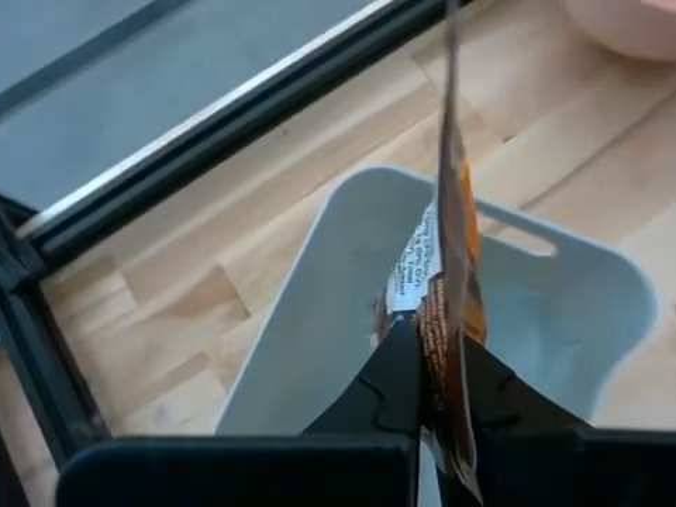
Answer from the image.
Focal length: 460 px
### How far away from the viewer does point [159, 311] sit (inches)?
11.2 inches.

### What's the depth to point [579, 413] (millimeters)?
188 millimeters.

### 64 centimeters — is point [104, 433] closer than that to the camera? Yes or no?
Yes.

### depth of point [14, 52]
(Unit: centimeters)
153.8 centimeters.

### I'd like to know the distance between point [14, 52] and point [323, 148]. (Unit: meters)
1.709 meters.

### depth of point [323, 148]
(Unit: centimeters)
29.4 centimeters.

